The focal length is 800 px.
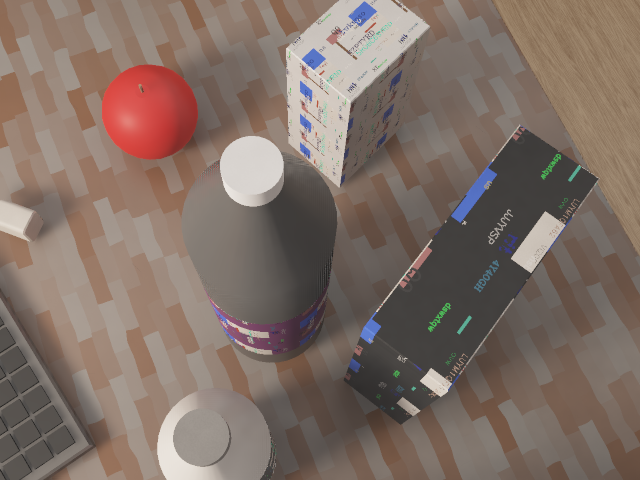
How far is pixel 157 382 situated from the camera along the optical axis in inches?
25.69

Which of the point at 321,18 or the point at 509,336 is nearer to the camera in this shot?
the point at 321,18

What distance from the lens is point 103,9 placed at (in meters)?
0.758

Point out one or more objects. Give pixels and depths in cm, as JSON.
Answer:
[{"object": "box", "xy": [352, 82], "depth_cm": 55.9}]

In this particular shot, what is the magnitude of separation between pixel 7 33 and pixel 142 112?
0.200m

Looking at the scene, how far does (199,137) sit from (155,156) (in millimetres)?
57

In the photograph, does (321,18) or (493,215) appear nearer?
(493,215)

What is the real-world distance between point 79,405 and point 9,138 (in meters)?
0.249

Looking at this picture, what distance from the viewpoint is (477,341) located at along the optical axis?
448 millimetres

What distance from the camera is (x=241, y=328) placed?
0.540 metres

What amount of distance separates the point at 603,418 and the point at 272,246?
14.87 inches

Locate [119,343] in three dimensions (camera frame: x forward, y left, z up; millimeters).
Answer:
(661, 166, -86)

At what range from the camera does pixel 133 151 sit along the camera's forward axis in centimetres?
66.9

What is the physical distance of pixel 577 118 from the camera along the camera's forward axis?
1745 mm

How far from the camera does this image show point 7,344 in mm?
642

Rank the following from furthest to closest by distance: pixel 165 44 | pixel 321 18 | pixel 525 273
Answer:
pixel 165 44 > pixel 321 18 > pixel 525 273

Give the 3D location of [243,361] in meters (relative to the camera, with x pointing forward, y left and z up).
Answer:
(0.659, 0.063, -0.100)

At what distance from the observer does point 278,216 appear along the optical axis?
1.321 feet
